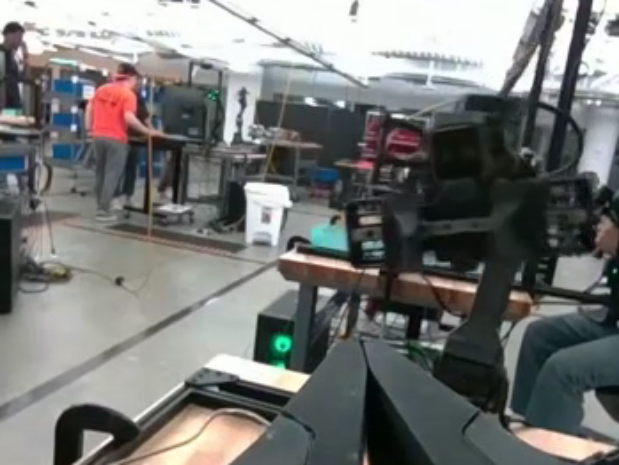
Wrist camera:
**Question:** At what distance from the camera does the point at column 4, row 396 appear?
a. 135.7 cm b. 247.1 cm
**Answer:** b.

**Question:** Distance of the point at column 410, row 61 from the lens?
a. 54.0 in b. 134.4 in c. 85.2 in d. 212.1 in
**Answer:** d.

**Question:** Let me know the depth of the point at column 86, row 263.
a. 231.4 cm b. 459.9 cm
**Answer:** b.

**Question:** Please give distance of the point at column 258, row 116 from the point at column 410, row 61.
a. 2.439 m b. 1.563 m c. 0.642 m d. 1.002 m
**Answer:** b.

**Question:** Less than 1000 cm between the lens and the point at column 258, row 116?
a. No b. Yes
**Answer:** b.

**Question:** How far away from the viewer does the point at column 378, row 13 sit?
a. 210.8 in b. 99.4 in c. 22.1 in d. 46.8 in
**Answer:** a.

